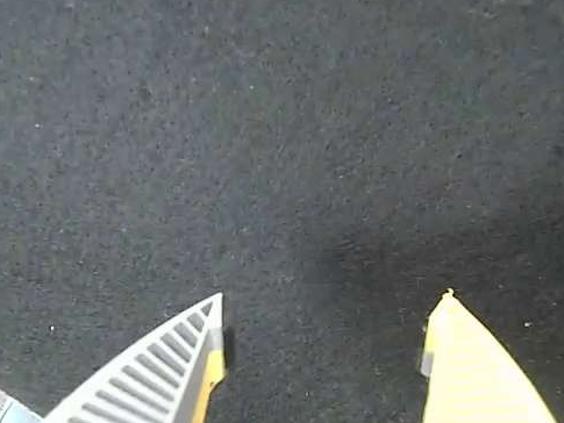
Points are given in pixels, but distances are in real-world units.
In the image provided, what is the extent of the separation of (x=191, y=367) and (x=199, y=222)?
0.276 ft

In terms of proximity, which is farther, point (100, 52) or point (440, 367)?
point (100, 52)

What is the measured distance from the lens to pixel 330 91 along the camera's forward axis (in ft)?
0.548

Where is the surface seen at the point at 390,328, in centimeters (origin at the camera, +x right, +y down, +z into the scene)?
(3.7, 4.0, 17.7)

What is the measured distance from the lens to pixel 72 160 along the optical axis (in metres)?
0.185

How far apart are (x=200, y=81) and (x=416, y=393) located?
12.8 cm

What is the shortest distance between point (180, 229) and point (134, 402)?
0.097m

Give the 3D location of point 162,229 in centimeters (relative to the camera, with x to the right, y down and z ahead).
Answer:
(-4.2, 0.6, 18.4)

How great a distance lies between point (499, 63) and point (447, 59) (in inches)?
0.58

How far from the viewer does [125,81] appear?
0.580ft

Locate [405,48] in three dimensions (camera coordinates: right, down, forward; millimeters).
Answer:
(37, -49, 161)

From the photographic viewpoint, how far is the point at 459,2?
0.157m

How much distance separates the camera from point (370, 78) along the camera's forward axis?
165 millimetres

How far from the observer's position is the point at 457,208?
16.8cm

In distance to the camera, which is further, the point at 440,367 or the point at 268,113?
the point at 268,113

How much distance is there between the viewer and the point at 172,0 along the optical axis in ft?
0.556

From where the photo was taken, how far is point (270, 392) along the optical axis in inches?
7.45

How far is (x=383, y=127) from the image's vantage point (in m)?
0.167

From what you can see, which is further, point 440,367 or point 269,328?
point 269,328

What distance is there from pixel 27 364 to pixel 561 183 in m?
0.201

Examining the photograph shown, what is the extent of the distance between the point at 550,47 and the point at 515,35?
10 millimetres
